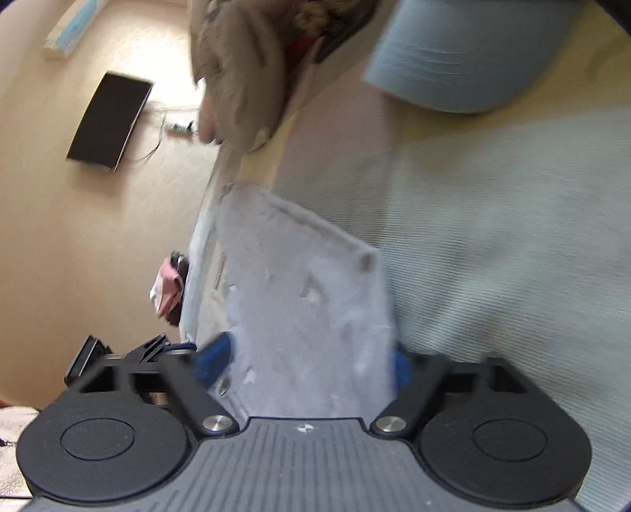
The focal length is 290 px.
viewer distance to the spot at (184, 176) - 195 centimetres
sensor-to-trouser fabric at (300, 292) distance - 25 centimetres
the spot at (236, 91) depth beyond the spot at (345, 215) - 22 centimetres
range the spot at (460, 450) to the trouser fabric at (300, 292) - 21 centimetres
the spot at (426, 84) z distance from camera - 13 centimetres
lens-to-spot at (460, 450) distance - 4 centimetres
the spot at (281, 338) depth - 27 centimetres
